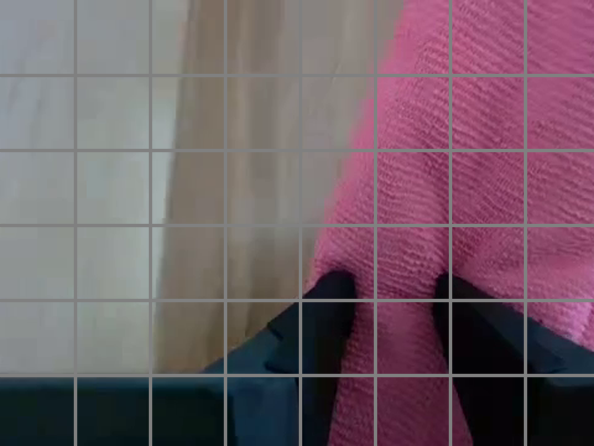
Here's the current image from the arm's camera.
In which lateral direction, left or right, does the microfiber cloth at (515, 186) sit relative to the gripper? right
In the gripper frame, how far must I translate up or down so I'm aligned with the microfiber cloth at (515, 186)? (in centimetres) 3.3 up
